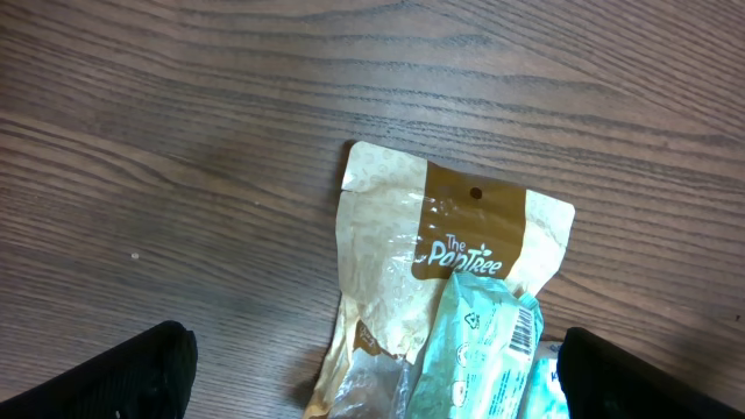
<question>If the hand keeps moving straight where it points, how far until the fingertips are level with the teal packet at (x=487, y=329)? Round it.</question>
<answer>Roughly 3 inches.</answer>
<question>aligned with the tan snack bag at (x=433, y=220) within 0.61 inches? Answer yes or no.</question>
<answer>no</answer>
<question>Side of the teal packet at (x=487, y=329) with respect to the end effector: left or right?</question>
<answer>From what I can see, right.</answer>
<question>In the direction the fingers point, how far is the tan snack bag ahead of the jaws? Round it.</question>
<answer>4 inches forward.</answer>
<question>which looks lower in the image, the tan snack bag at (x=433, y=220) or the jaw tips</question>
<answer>In the image, the jaw tips appear lower than the tan snack bag at (x=433, y=220).</answer>
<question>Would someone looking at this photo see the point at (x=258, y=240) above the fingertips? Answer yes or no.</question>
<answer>Yes.</answer>
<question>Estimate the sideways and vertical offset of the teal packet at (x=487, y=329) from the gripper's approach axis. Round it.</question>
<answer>It's 2 inches right and 3 inches down in the gripper's frame.</answer>
